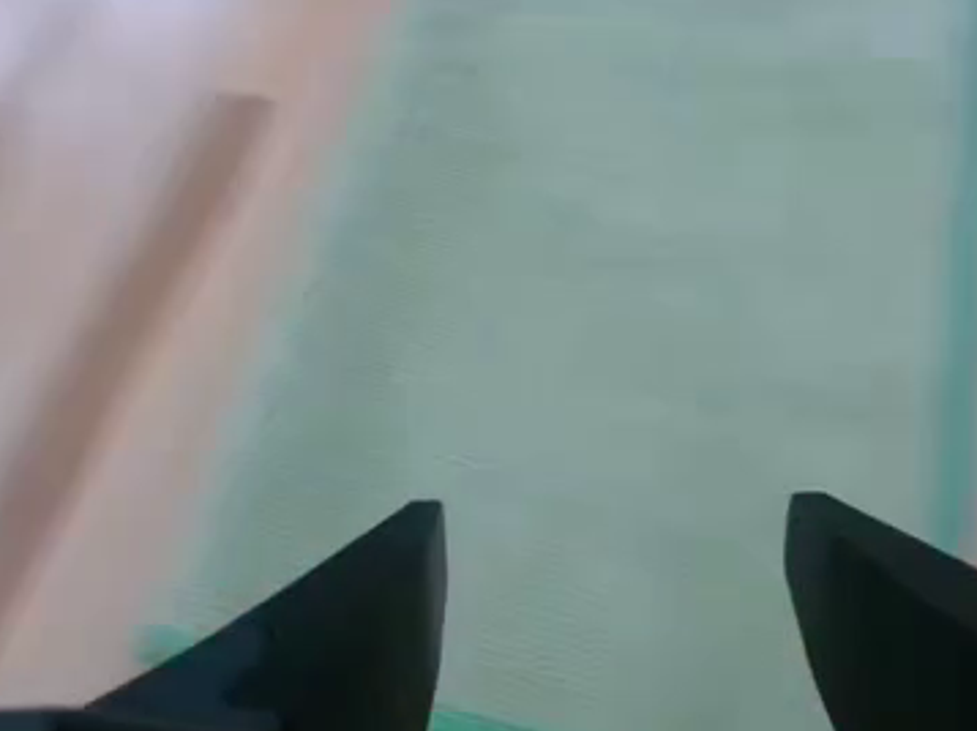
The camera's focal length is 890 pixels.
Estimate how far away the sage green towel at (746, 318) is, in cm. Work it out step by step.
Actual size: about 18.5 cm
Edges: (326, 188), (975, 390)
Size in pixels = sqrt((975 - 326)^2 + (390 - 188)^2) = 680 px
Depth = focal length * actual size / size in pixels = 890 * 18.5 / 680 = 24.2 cm
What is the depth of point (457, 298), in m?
0.239
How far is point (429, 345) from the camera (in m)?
0.235
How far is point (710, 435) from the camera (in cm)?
20.5
